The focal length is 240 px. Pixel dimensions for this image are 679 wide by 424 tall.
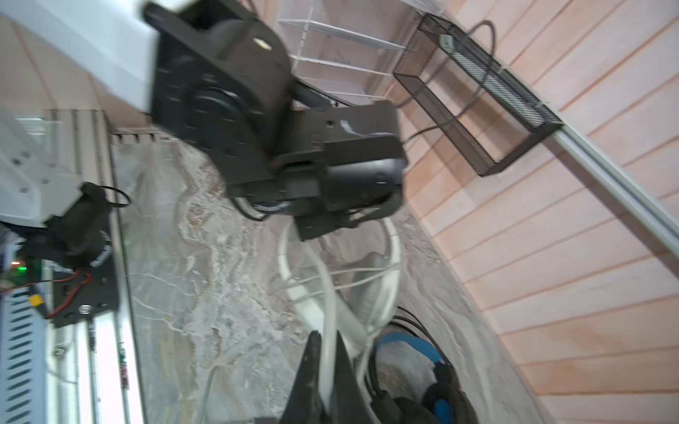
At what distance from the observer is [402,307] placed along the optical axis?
546mm

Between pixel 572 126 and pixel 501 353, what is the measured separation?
1.661 feet

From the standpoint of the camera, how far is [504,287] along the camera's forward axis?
612 mm

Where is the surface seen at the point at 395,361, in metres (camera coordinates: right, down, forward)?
(0.148, 0.293, 0.479)

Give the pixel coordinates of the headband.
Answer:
(389, 279)

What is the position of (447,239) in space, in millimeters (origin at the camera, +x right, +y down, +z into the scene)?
(375, 90, 710)

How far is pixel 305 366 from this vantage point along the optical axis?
7.2 centimetres

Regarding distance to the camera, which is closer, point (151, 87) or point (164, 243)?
point (151, 87)

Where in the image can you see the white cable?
[329,312]

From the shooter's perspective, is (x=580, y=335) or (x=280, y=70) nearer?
(x=280, y=70)

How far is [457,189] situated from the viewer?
669 mm

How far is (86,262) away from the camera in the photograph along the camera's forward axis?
1.176 feet

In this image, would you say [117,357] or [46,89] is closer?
[117,357]

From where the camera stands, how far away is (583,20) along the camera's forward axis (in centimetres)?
44.2

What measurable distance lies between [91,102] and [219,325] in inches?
20.58

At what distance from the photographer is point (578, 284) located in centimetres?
50.3

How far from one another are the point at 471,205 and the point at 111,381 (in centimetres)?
79.5

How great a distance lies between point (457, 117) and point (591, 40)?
9.66 inches

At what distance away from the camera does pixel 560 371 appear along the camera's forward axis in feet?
1.798

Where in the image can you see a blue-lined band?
[410,340]
